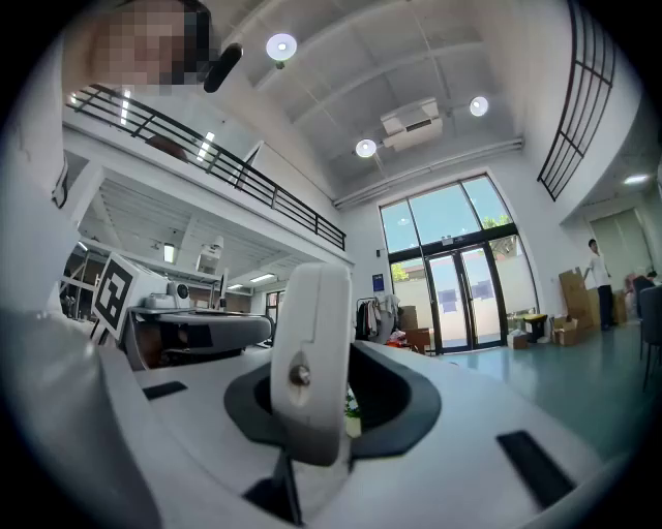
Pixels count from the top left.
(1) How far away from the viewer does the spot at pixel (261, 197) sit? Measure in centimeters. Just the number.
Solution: 299.2
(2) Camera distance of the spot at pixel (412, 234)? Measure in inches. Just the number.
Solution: 170.8
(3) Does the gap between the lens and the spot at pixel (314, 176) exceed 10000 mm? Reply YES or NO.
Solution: NO
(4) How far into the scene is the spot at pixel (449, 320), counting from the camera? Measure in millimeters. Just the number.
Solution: 3271
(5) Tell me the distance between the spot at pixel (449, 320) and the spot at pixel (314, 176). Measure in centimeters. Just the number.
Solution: 568.2
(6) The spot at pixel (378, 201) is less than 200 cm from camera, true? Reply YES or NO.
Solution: NO
